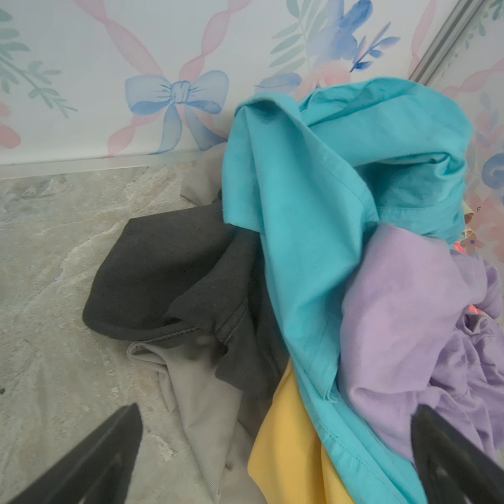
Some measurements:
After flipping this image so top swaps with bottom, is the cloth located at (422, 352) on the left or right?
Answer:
right
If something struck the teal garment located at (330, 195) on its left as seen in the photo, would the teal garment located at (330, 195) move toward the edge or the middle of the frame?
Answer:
the edge
